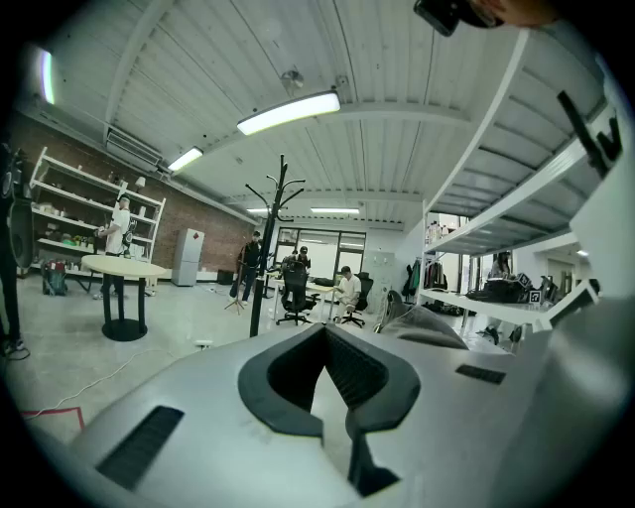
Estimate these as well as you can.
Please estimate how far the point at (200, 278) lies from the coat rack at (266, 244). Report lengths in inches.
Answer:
~178.5 inches
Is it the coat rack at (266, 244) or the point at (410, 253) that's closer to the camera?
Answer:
the coat rack at (266, 244)
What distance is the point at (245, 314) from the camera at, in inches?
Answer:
~100.2 inches
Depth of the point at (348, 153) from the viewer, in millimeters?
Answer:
~2048 millimeters
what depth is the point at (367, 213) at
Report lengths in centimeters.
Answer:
~416.8 centimeters
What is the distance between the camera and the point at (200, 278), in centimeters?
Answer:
~383.5 centimeters
